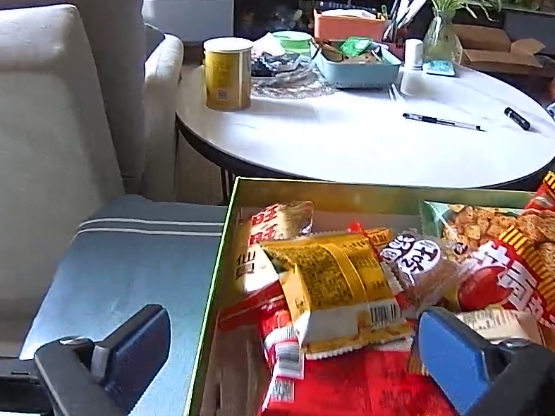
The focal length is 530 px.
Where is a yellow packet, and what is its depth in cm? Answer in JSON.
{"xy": [338, 288], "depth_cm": 25.4}
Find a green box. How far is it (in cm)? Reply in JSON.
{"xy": [221, 264], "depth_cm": 29.0}
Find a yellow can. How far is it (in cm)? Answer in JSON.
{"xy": [228, 73], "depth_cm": 90.2}
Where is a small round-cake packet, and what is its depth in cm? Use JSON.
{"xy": [422, 260], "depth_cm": 28.8}
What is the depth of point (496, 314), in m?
0.266
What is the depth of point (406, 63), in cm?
121.6
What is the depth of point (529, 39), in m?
2.337
